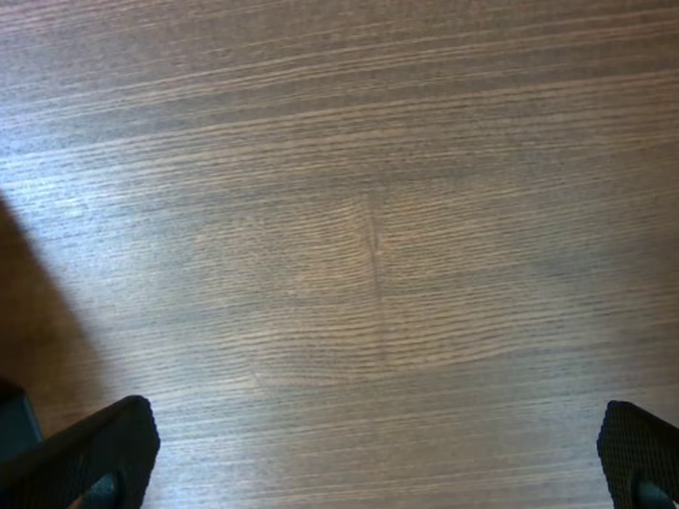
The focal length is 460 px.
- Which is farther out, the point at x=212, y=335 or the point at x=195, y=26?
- The point at x=212, y=335 is further.
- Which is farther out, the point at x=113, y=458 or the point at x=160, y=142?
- The point at x=160, y=142 is further.
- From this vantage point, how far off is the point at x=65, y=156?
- 9.6 inches or so.
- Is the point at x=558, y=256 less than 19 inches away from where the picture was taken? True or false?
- True
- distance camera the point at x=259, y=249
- It's about 9.7 inches away.
